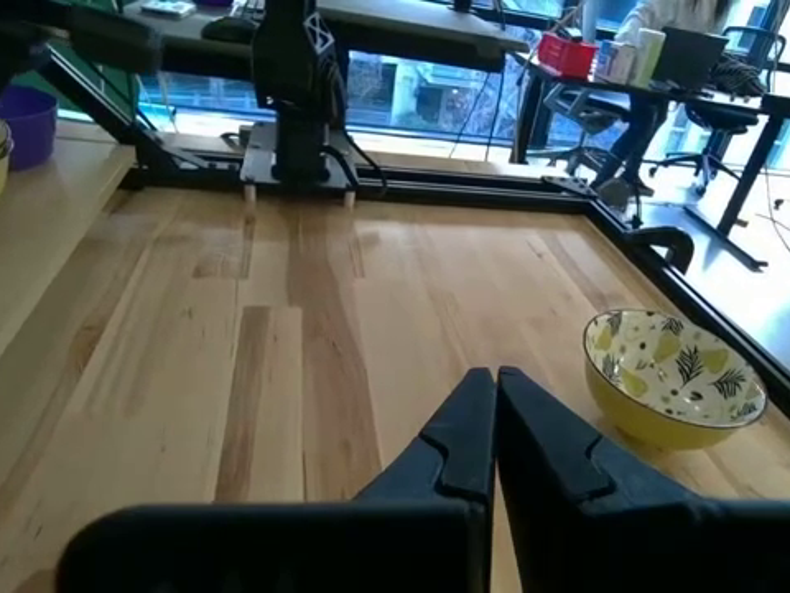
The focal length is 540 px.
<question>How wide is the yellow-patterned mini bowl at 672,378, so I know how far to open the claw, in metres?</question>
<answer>0.120 m</answer>
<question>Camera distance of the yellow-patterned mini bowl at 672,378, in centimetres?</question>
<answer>39.8 cm</answer>
